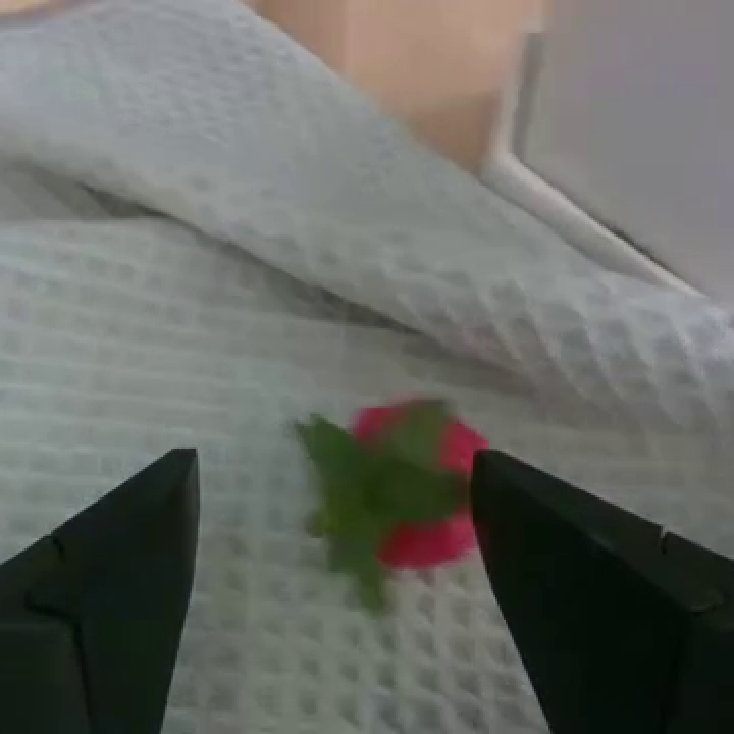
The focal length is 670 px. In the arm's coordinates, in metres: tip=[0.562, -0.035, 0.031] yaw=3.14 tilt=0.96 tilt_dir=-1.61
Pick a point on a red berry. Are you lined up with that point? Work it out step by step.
Red berry: at (412, 500)
Going straight down, the gripper lands at: (335, 530)
Error right in the image ≈ 0.014 m
Error up in the image ≈ 0.003 m
Image right, in the arm's axes = (cos(yaw), sin(yaw)) = (cos(3.14), sin(3.14)) = (-1.000, 0.002)
Image up, in the arm's axes = (-sin(yaw), cos(yaw)) = (-0.002, -1.000)
Move = error right × image right + error up × image up = 0.014 × (-1.000, 0.002) + 0.003 × (-0.002, -1.000) = (-0.014, -0.003) m
Goal = tip + move = (0.562, -0.035) + (-0.014, -0.003) = (0.548, -0.038) m
Distance to move = √((-0.014)² + (-0.003)²) = 0.014 m
Lined up (within 0.02 m)? 0.014 < 0.02, so yes
